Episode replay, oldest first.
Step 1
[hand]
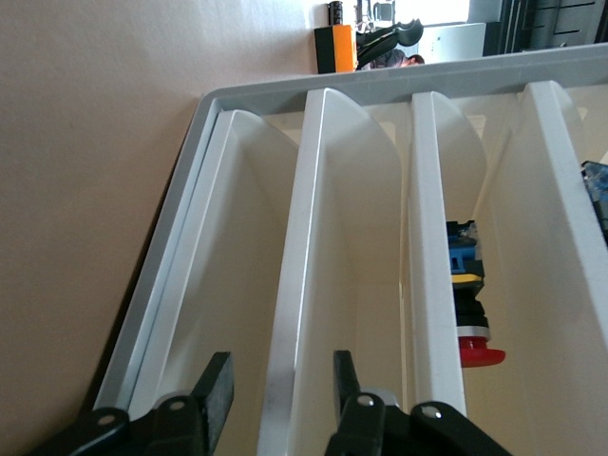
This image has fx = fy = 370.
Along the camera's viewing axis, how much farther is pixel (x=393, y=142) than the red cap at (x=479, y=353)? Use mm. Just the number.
65

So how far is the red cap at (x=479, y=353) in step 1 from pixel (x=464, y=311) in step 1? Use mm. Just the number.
22

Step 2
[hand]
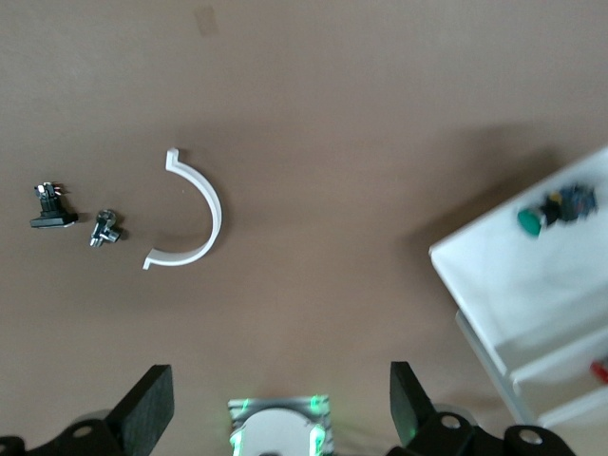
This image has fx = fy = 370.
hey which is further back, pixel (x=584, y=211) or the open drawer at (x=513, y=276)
open drawer at (x=513, y=276)

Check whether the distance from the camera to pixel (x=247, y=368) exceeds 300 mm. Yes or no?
Yes

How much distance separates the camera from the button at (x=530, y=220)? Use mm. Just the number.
457

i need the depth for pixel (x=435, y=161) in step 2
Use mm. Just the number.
508

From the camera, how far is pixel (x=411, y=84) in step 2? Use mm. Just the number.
465

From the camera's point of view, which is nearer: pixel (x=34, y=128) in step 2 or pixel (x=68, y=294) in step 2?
pixel (x=34, y=128) in step 2

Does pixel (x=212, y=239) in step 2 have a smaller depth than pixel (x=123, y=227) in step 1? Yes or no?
No

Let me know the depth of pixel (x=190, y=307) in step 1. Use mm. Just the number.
199

